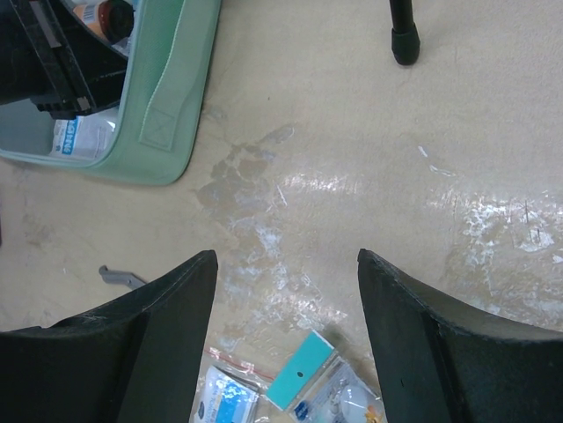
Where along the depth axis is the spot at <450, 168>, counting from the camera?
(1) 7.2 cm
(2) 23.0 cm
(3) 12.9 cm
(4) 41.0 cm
(2) 23.0 cm
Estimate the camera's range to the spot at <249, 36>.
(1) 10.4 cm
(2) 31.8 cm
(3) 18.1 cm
(2) 31.8 cm
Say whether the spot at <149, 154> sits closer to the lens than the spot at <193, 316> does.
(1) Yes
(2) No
(2) No
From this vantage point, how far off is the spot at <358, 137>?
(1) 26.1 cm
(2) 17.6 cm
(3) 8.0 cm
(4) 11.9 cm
(1) 26.1 cm
